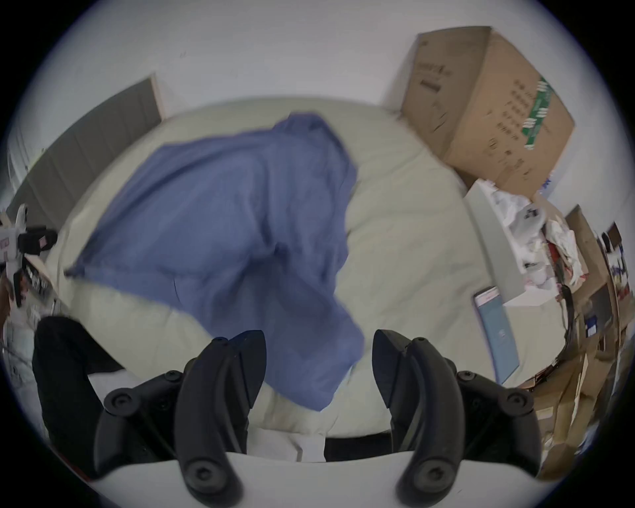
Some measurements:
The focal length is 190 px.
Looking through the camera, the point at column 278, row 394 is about 16 cm away.
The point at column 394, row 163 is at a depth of 39 cm.
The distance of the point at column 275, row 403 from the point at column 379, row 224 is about 28 cm.
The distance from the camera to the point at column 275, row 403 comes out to 15 cm.
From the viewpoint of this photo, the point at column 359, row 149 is 41 cm away.
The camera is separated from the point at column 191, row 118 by 60 cm.
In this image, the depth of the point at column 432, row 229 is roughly 29 cm.
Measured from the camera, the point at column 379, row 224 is 28 cm away.
